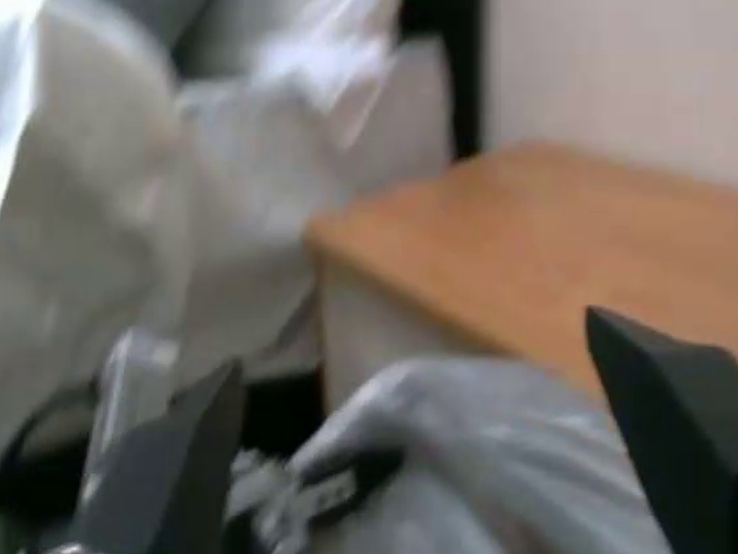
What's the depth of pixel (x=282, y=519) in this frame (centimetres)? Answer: 29.4 centimetres
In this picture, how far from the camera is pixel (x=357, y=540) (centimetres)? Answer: 30.4 centimetres
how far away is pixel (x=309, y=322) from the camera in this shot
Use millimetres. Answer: 698 millimetres
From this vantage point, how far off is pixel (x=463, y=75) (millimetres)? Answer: 823 millimetres
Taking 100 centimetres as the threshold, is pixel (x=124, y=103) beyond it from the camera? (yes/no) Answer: no
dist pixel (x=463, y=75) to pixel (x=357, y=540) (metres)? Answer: 0.607 metres
